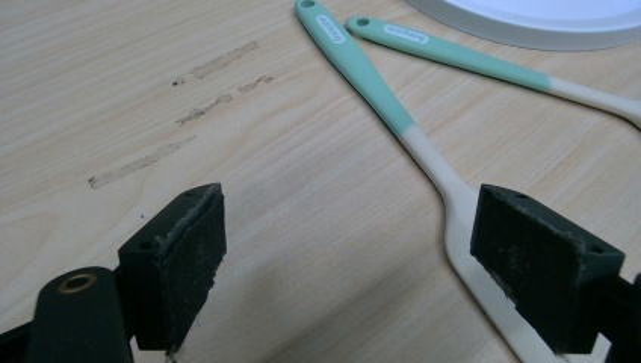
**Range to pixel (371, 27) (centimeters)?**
18 cm

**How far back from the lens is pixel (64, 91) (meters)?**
0.16 m

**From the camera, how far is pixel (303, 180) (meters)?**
0.14 m

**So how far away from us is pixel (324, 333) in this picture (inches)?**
5 in

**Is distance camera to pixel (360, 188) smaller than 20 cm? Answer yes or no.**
Yes

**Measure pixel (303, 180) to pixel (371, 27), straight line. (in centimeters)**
10 cm

